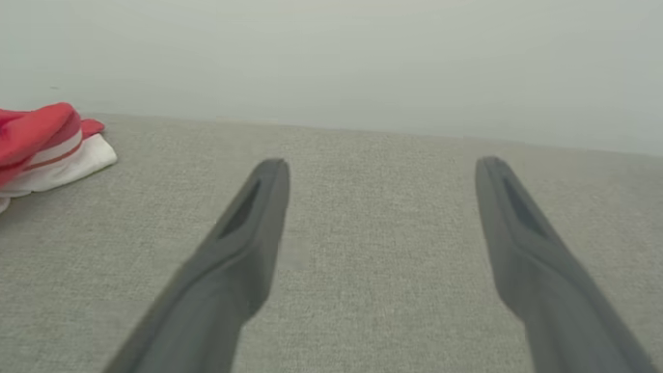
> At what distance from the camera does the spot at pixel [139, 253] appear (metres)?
0.313 m.
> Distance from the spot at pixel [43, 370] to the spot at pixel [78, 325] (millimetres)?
Estimated: 26 mm.
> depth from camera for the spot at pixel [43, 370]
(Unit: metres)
Roughly 0.249 m.
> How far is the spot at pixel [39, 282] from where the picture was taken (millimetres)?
Depth: 293 mm.
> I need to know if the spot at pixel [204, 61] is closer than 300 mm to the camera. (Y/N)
N
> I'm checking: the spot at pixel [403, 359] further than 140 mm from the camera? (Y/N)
Y
